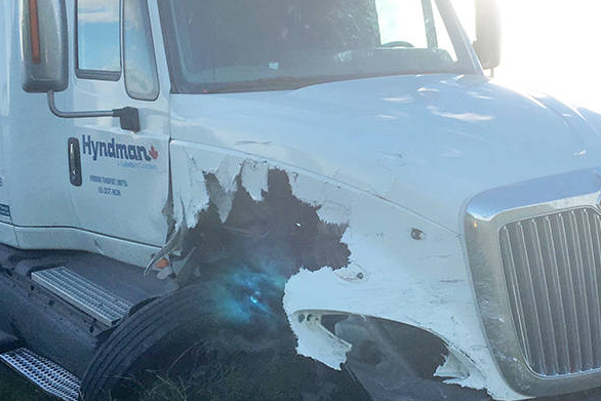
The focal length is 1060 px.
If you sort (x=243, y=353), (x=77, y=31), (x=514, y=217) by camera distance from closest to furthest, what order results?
(x=514, y=217) → (x=243, y=353) → (x=77, y=31)

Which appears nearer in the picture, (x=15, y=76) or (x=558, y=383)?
(x=558, y=383)

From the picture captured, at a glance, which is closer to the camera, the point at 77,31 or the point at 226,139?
the point at 226,139

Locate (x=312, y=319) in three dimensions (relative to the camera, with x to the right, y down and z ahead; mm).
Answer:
(55, 515, 4675)

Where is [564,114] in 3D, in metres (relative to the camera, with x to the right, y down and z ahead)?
(1.27, -0.41, 4.99)

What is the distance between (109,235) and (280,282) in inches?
71.8

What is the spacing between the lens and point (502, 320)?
14.2ft

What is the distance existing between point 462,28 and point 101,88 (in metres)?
2.28

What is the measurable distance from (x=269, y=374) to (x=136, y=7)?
7.28 ft

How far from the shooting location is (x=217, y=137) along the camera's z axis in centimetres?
537

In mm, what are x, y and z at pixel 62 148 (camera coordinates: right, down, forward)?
(-1498, -337, 6860)

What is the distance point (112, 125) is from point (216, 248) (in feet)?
3.82

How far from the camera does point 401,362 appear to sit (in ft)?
14.7

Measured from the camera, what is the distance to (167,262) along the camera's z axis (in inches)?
228

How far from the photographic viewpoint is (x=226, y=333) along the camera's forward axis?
5.27 m

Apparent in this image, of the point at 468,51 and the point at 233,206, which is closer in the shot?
the point at 233,206

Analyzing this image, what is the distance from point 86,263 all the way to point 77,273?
129 mm

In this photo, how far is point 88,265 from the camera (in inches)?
275

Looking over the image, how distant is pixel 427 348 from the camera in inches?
178

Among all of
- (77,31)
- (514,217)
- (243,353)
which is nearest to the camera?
(514,217)

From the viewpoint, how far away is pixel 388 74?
5861 millimetres

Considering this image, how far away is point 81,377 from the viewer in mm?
6262

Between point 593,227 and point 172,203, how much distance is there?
2329mm
